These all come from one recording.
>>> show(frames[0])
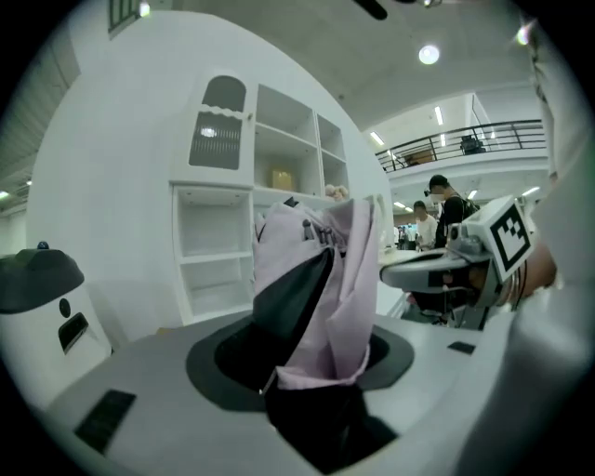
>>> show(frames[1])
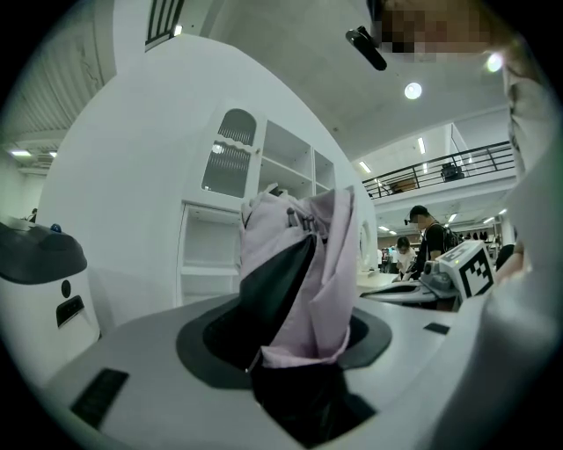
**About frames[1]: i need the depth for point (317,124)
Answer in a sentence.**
The estimated depth of point (317,124) from the camera is 60.4 inches.

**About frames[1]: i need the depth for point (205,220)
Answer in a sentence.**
The scene depth at point (205,220) is 24.8 inches.

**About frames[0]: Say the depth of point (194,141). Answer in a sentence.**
The z-distance from the camera to point (194,141) is 14.3 inches.

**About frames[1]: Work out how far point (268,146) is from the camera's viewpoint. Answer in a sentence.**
Point (268,146) appears at a camera distance of 36.6 inches.

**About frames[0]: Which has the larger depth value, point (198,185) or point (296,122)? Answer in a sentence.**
Out of point (198,185) and point (296,122), the one further from the camera is point (296,122).

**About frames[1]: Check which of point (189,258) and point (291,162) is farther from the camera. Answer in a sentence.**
Between point (189,258) and point (291,162), the greater distance from the camera belongs to point (291,162).

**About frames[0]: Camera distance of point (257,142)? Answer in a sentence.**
Point (257,142) lies at roughly 25.3 inches from the camera.

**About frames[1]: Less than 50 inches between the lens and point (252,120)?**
Yes.

